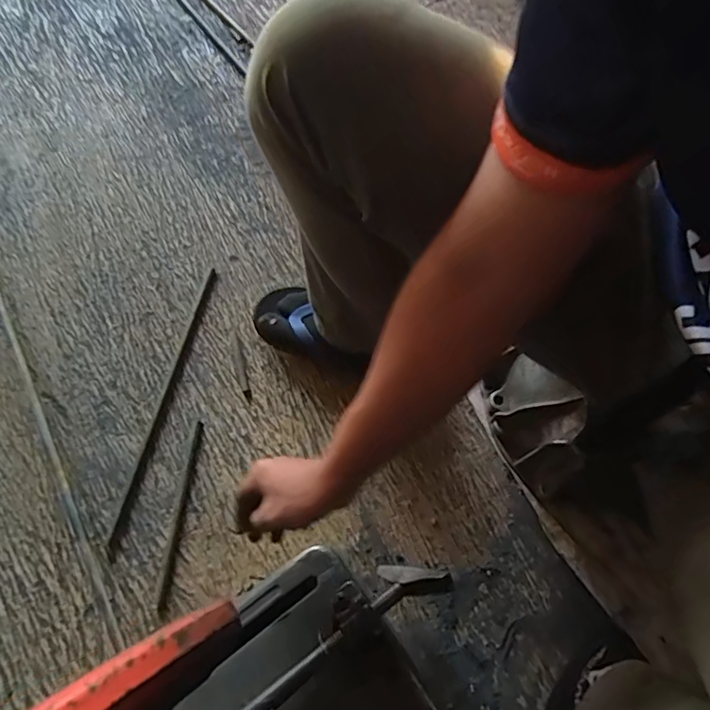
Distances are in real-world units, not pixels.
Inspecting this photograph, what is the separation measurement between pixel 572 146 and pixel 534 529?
20.52 inches

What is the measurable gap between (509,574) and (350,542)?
0.195 m

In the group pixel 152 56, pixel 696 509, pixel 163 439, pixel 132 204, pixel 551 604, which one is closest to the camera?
pixel 696 509

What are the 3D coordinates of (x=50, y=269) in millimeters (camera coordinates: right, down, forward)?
(-466, -131, 813)

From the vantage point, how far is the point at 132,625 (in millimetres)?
609

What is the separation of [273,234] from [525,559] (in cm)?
58.3

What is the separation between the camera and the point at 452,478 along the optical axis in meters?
0.684

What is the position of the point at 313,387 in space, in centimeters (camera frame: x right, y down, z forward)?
(-5.8, 4.6, 73.7)

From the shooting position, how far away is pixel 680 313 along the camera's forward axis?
1.172 ft

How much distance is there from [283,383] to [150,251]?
309 millimetres

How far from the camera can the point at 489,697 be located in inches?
22.84

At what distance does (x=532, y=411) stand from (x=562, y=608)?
23.1cm

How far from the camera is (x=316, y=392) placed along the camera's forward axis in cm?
73.3

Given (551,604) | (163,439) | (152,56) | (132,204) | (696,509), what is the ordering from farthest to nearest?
(152,56), (132,204), (163,439), (551,604), (696,509)

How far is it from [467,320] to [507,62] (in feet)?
0.571

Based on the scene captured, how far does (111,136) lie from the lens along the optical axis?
0.922 meters

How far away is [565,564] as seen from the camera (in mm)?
637

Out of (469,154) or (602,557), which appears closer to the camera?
(469,154)

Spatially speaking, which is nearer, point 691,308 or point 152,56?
point 691,308

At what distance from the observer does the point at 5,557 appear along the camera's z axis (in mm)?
642

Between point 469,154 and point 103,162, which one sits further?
point 103,162

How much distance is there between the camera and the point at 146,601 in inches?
24.42

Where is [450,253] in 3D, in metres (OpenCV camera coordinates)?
(0.062, -0.066, 0.348)
